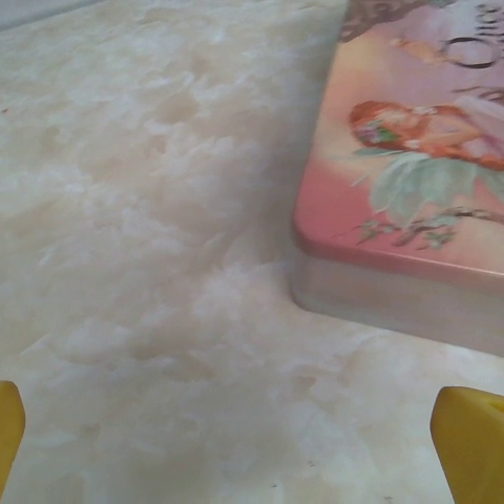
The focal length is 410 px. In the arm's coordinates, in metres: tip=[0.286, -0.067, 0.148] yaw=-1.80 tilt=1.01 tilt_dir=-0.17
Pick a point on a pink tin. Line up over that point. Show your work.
Pink tin: pixel (429, 219)
Going straight down, the gripper lands at: (250, 463)
Error right in the image ≈ 0.079 m
Error up in the image ≈ 0.082 m
Image right, in the arm's axes = (cos(yaw), sin(yaw)) = (cos(-1.80), sin(-1.80)) = (-0.227, -0.974)
Image up, in the arm's axes = (-sin(yaw), cos(yaw)) = (0.974, -0.227)
Move = error right * image right + error up * image up = 0.079 * (-0.227, -0.974) + 0.082 * (0.974, -0.227) = (0.062, -0.096) m
Target = tip + move = (0.286, -0.067) + (0.062, -0.096) = (0.348, -0.163) m
Distance to move = sqrt(0.062^2 + (-0.096)^2) = 0.114 m
Lined up already (within 0.02 m)? 0.114 >= 0.02, so no
